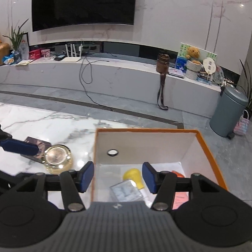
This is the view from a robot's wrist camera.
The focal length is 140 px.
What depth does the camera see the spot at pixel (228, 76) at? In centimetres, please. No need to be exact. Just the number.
118
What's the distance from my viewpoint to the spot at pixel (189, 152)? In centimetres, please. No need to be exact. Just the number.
31
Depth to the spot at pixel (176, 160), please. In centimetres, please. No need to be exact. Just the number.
35
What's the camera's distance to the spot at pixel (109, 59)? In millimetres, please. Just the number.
1343
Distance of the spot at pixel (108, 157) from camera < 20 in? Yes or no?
yes
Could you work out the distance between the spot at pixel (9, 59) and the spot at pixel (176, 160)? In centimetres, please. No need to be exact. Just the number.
229
